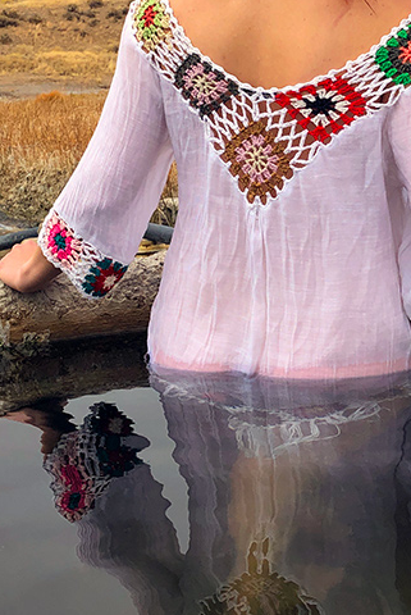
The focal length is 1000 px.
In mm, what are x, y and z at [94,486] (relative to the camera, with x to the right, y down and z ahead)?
(-276, 440, 2479)

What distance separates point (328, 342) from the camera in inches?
97.8

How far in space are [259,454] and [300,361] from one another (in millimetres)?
268

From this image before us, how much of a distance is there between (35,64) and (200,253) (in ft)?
94.9

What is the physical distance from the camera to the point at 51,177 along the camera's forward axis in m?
7.99

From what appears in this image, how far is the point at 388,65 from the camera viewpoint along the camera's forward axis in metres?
2.21

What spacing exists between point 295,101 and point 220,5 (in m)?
0.28

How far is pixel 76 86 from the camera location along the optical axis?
2503cm

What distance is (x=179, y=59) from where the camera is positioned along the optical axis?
2316 mm

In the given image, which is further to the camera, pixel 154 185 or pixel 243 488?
pixel 154 185

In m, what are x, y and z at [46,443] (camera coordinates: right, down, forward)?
(-0.44, 0.38, 2.79)

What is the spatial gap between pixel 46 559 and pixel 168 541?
26 centimetres

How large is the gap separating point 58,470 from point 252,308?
657 millimetres

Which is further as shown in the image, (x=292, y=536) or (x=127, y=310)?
(x=127, y=310)

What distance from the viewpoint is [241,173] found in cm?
239

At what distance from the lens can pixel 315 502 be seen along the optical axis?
2163 millimetres

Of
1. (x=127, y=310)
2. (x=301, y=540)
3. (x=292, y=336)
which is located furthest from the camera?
(x=127, y=310)

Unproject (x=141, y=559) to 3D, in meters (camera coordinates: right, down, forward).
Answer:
(-0.13, 0.52, 2.09)

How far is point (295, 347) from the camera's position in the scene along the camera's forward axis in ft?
8.22

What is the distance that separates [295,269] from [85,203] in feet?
1.91

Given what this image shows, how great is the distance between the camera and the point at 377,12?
2210 millimetres

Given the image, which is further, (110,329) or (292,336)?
(110,329)

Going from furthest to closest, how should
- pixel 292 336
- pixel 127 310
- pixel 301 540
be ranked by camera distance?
pixel 127 310 > pixel 292 336 > pixel 301 540
